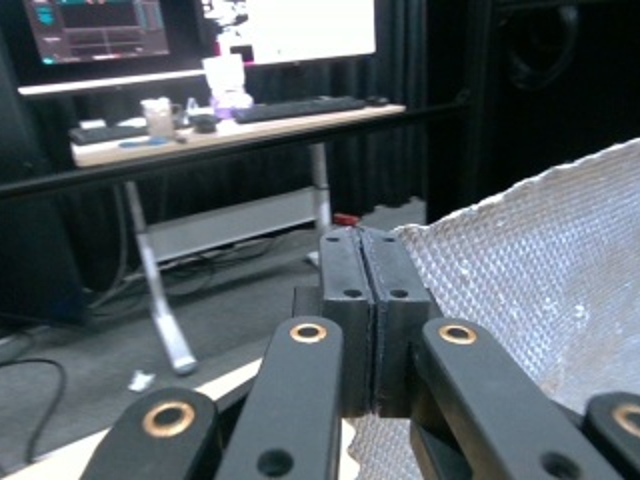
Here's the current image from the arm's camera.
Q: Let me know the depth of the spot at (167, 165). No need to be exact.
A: It's roughly 96 centimeters from the lens.
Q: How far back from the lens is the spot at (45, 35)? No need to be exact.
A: It's 121 centimeters away.
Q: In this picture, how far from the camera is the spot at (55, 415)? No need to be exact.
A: The depth is 127 centimeters.
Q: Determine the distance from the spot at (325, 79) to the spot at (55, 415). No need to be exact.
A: Just about 178 centimeters.
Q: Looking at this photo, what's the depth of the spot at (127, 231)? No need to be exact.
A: Roughly 184 centimeters.
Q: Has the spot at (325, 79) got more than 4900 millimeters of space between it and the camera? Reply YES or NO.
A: NO
